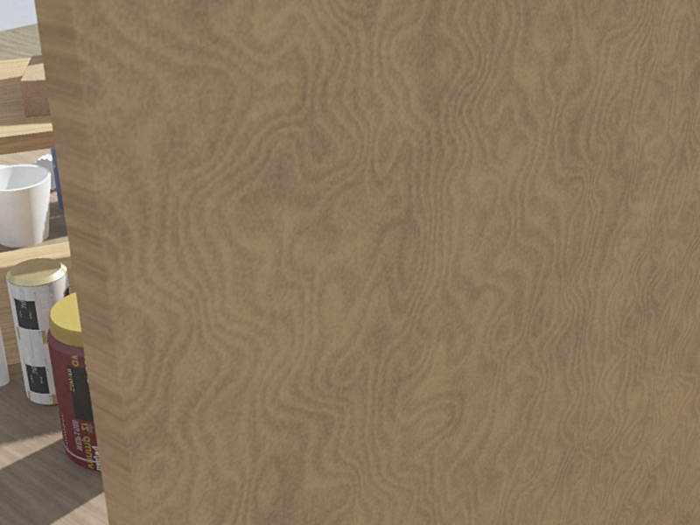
1. In this picture, how far from the camera is the can located at [31, 321]? Tell me briefly.
Around 93.3 centimeters.
2. In this picture, how far from the camera is the cup located at [24, 205]? Tell me briefly.
The depth is 126.6 centimeters.
3. Tell me the distance from the camera to the spot at [598, 432]. Tell me briefly.
It's 81.9 centimeters away.
4. How far from the camera would you say the spot at [10, 106] is? Tell me briefly.
Roughly 100.3 centimeters.
5. Depth to the spot at [91, 416], please. Tell me briefly.
It's 85.6 centimeters away.
